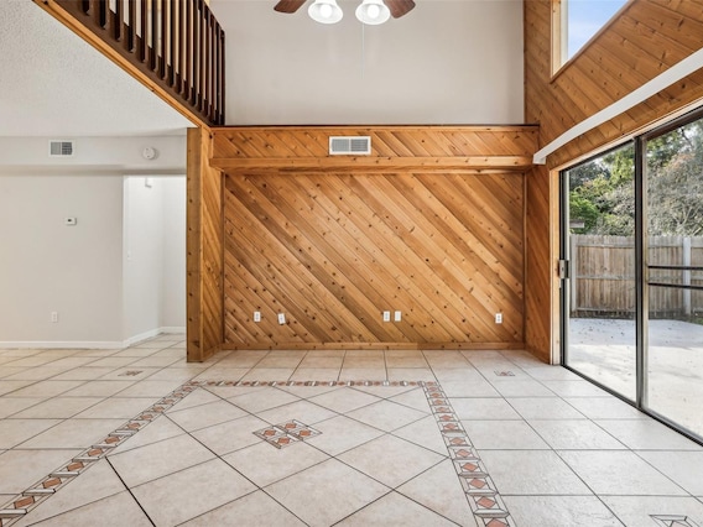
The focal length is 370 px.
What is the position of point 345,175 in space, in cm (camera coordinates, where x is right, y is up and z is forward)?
(-7, 116, 479)

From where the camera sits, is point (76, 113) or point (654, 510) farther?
point (76, 113)

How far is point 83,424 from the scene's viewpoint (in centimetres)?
271

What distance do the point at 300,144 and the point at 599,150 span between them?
3.13 metres

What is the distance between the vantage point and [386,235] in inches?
189

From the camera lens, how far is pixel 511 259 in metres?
4.70

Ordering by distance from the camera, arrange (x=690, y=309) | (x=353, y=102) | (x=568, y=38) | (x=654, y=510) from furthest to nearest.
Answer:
1. (x=353, y=102)
2. (x=568, y=38)
3. (x=690, y=309)
4. (x=654, y=510)

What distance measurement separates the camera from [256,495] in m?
1.86

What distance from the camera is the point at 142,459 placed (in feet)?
7.30

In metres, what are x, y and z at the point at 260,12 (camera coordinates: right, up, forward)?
(-1.18, 3.26, 4.83)

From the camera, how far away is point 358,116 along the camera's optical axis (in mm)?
4714

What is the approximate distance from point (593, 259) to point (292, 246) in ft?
11.4

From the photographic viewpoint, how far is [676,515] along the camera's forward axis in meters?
1.65

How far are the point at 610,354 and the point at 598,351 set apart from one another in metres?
0.13

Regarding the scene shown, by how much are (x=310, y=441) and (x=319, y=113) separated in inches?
153

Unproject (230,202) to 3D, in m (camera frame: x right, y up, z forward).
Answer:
(-1.59, 0.81, 4.91)

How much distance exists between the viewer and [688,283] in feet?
8.02

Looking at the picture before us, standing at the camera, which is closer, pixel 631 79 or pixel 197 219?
pixel 631 79

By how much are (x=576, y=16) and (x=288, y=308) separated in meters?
4.56

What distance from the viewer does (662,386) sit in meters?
2.84

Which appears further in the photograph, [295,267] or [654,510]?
[295,267]

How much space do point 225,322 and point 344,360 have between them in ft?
5.66

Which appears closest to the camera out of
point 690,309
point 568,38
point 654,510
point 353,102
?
point 654,510
